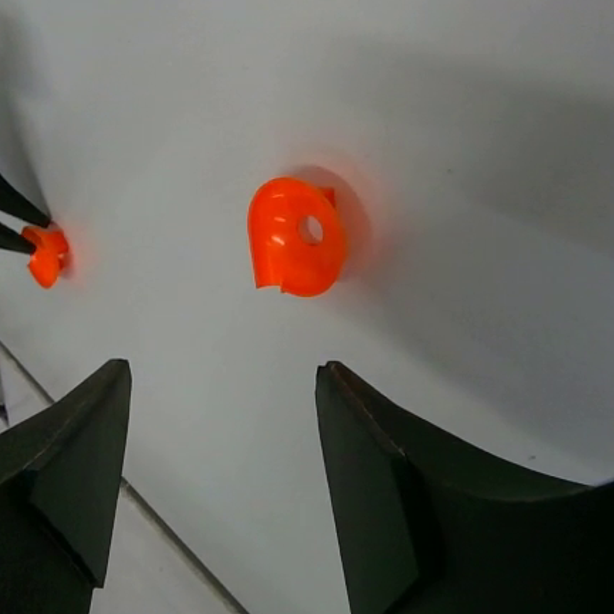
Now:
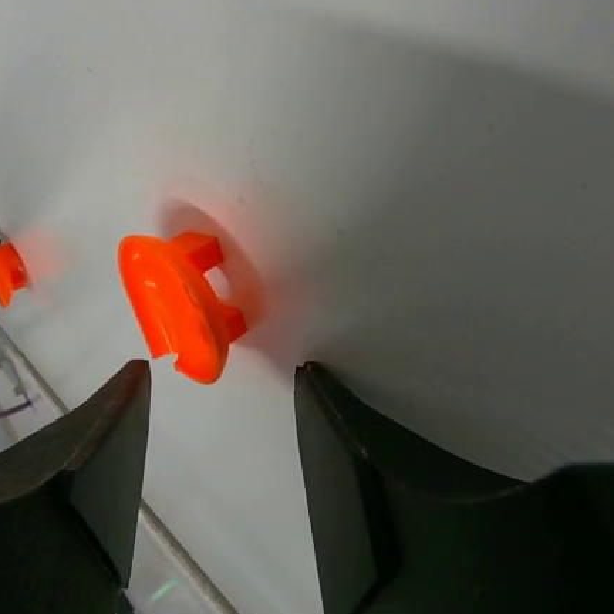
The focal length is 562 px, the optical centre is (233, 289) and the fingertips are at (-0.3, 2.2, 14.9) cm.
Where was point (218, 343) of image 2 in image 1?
[328, 273]
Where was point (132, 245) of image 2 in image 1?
[276, 186]
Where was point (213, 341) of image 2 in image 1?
[325, 271]
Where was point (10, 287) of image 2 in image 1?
[54, 271]
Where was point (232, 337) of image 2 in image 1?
[335, 276]
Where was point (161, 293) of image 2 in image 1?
[286, 228]
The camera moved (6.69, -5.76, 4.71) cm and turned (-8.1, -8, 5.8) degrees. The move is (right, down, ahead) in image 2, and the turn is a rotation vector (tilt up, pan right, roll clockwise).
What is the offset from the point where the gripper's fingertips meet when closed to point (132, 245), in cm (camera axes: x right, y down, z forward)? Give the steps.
Same point in image 1: (276, 186)
Lens distortion: small
Without the rotation = (276, 186) rotated by (8.1, 8, -5.8) degrees = (344, 90)
Parallax in x = 344 - 132 = 212 px
Pixels from centre = 344 - 233 = 111 px
Depth = (focal length * move right - pixels from centre * move ahead) / parallax = (562 * 6.69 - 111 * 4.71) / 212 = (3759.78 - 522.81) / 212 = 3236.97 / 212 = 15.3 cm
Right of the camera = (x - centre x) * depth / focal length = (132 - 233) * 15.3 / 562 = -2.7 cm
Down from the camera = (y - centre y) * depth / focal length = (245 - 289) * 15.3 / 562 = -1.2 cm
Offset = (right, down, depth) - fingertips = (-2.7, -1.2, 15.3) - (-0.3, 2.2, 14.9) = (-2.4, -3.4, 0.4) cm
If I closed now, would that point be between the fingertips? no
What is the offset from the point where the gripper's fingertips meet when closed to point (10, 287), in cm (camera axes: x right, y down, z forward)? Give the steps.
Same point in image 1: (54, 271)
Lens distortion: small
Without the rotation = (54, 271) rotated by (8.1, 8, -5.8) degrees = (131, 207)
Parallax in x = 131 - 10 = 121 px
Pixels from centre = 131 - 233 = -102 px
Depth = (focal length * move right - pixels from centre * move ahead) / parallax = (562 * 6.69 - (-102) * 4.71) / 121 = (3759.78 - (-480.42)) / 121 = 4240.2 / 121 = 35.0 cm
Right of the camera = (x - centre x) * depth / focal length = (10 - 233) * 35.0 / 562 = -13.9 cm
Down from the camera = (y - centre y) * depth / focal length = (287 - 289) * 35.0 / 562 = -0.1 cm
Offset = (right, down, depth) - fingertips = (-13.9, -0.1, 35.0) - (-0.3, 2.2, 14.9) = (-13.6, -2.3, 20.1) cm
If I closed now, would that point be between the fingertips? no
